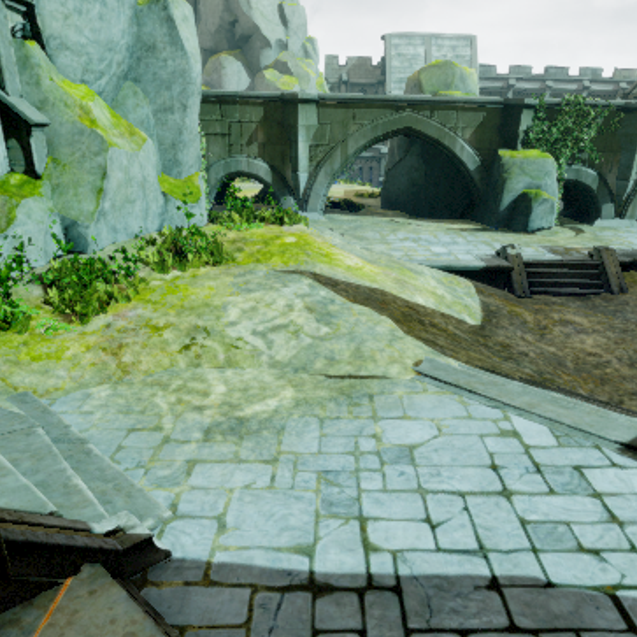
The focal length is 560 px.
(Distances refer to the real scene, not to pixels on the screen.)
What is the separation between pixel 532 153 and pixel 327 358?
19.4 metres

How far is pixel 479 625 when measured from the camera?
12.9 ft

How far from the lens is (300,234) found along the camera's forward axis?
15.4m

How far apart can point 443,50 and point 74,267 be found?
5465 cm

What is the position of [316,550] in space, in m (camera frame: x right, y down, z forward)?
(-0.02, 2.08, 4.78)

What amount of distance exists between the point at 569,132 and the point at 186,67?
56.6ft

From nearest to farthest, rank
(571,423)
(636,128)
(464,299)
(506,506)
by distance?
(506,506)
(571,423)
(464,299)
(636,128)

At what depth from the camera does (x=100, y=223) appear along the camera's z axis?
12682 mm

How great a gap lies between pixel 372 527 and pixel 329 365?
399 centimetres

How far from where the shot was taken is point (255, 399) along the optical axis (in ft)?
25.6

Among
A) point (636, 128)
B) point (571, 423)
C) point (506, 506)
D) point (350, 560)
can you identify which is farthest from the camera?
point (636, 128)

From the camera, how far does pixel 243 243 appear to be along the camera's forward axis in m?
14.0

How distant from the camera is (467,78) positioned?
91.9 feet

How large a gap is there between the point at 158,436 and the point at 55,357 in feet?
9.18

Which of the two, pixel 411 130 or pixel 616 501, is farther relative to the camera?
pixel 411 130

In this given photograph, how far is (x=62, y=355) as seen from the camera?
8632 millimetres

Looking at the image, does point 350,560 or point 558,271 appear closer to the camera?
point 350,560

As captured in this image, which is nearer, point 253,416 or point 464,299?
point 253,416

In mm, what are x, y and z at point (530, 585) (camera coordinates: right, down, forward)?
(1763, 2217, 4328)

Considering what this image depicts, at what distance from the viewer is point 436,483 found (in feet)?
19.0

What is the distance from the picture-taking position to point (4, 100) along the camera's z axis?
11.8 metres

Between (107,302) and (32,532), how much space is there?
674 centimetres

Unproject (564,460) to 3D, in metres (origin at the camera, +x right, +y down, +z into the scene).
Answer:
(2.86, 1.67, 6.27)
